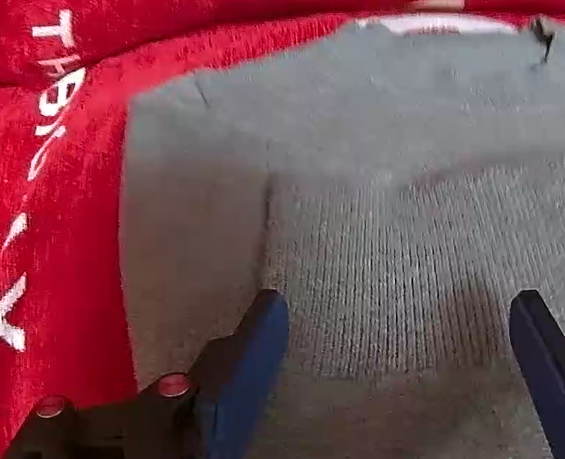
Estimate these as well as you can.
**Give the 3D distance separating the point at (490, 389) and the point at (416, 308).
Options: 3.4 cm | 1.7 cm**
3.4 cm

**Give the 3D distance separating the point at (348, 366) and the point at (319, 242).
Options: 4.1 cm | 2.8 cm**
4.1 cm

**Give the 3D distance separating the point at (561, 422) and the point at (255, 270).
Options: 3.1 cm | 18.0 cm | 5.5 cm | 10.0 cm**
10.0 cm

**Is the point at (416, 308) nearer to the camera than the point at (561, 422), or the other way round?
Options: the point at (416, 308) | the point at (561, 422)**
the point at (561, 422)

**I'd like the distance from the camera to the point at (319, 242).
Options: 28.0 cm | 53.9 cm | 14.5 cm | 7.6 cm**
14.5 cm

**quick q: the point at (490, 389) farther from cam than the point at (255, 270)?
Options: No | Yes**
No

